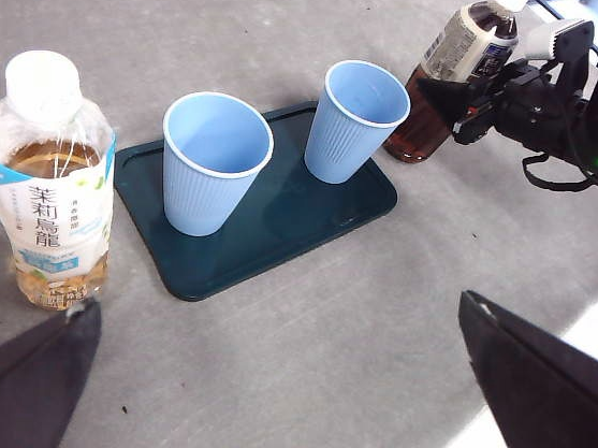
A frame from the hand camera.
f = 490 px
**Question:** Which side edge, right or left, would the bottle near [48, 142] leave the frame through if it took the shortest horizontal path out?
**Answer:** left

**Question:** Would 'it's to the left of the bottle near [48, 142]' be a correct hint for locating the blue cup near [363, 104] in this photo?
**Answer:** no

**Question:** Someone ordered these by distance from the lens, farthest first: the blue cup near [363, 104], then the bottle near [48, 142]. Is that correct or wrong?
**Answer:** correct

**Question:** If a scanner swept across the photo starting from its left edge, which would it reach first, the blue cup near [363, 104] or the white cap near [43, 85]?
**Answer:** the white cap

